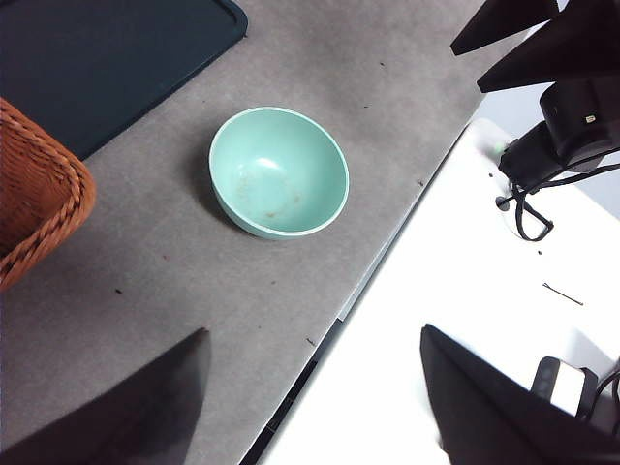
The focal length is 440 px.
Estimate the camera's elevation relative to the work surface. 36.1 centimeters
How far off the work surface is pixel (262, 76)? 0.0 centimeters
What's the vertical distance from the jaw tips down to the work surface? 24.3 centimeters
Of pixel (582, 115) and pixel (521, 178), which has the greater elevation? Pixel (582, 115)
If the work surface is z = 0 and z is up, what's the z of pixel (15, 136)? 5.9 centimeters
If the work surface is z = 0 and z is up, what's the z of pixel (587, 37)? 27.7 centimeters
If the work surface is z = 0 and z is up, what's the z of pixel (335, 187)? 4.1 centimeters
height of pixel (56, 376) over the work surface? 0.0 centimeters
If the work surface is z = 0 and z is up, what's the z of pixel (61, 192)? 5.2 centimeters
